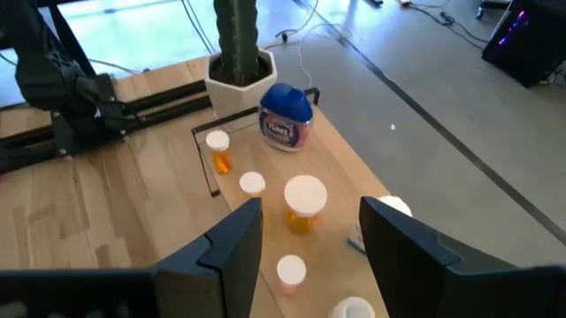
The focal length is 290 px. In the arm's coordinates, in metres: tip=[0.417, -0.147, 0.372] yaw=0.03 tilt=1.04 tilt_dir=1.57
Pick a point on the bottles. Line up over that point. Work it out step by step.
Bottles: pixel (304, 201)
Spot straight below the gripper: below the picture
Gap right in the picture ≈ 0.013 m
Gap up in the picture ≈ 0.098 m
Picture right, in the arm's axes = (cos(yaw), sin(yaw)) = (cos(0.03), sin(0.03)) = (1.000, 0.030)
Picture up, in the arm's axes = (-sin(yaw), cos(yaw)) = (-0.030, 1.000)
Move = gap right × picture right + gap up × picture up = 0.013 × (1.000, 0.030) + 0.098 × (-0.030, 1.000) = (0.010, 0.098) m
Goal = tip + move = (0.417, -0.147) + (0.010, 0.098) = (0.427, -0.049) m
Length of the move = √(0.010² + 0.098²) = 0.099 m
Lined up already (within 0.02 m)? 0.099 ≥ 0.02, so no
